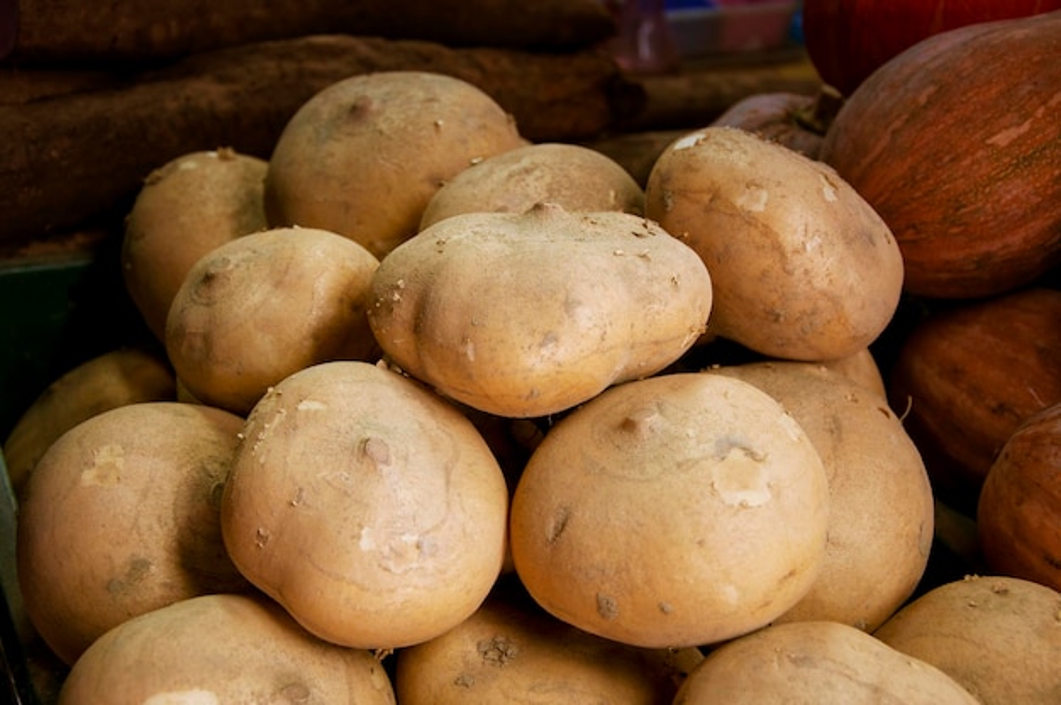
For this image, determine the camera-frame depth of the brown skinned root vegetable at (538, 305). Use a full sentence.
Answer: The brown skinned root vegetable at (538, 305) has a depth from the camera of 0.540 m.
